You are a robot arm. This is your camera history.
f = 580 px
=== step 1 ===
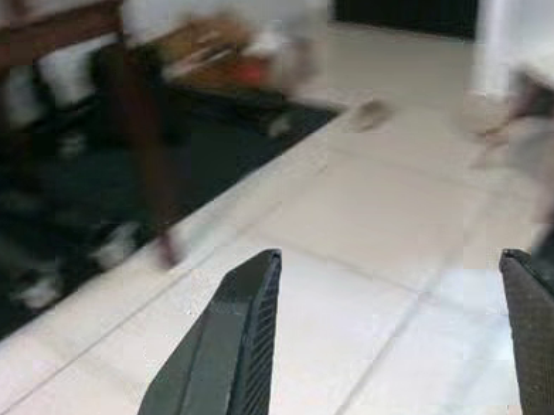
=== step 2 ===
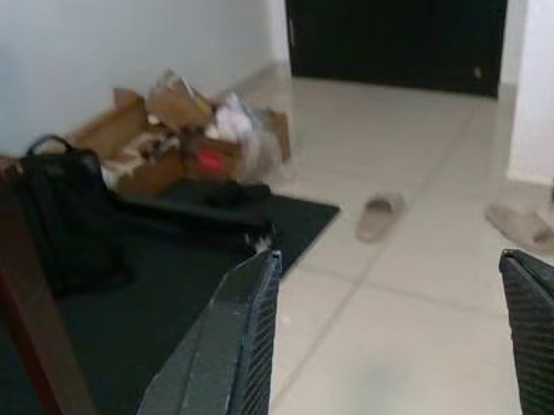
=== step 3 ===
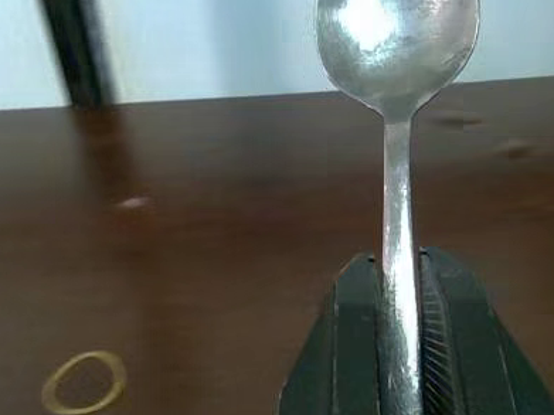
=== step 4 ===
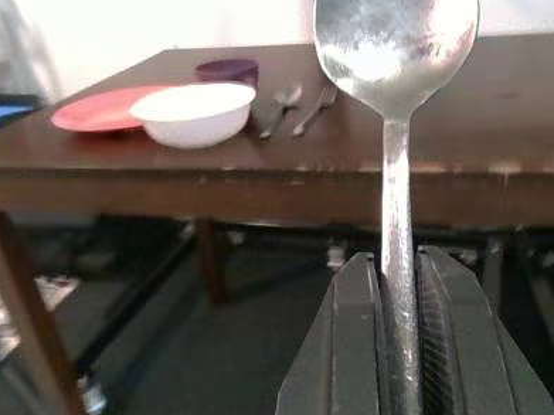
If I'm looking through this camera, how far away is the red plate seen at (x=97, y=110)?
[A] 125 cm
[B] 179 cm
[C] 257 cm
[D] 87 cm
D
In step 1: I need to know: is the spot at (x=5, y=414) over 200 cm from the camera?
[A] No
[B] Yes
A
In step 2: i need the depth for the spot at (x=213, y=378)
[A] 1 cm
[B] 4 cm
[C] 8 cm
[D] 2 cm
C
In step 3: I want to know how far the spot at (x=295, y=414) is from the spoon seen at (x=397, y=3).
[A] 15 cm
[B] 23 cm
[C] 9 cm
C
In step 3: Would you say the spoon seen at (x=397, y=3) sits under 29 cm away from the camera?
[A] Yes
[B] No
A
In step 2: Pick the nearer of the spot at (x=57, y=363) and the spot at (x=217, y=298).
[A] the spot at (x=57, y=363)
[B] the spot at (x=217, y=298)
B
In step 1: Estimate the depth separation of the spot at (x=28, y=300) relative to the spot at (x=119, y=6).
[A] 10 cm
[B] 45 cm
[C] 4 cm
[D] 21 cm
D
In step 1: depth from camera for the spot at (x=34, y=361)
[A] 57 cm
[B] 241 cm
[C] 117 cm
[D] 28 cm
C
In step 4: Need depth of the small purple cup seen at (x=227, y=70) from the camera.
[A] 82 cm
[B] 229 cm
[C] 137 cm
A
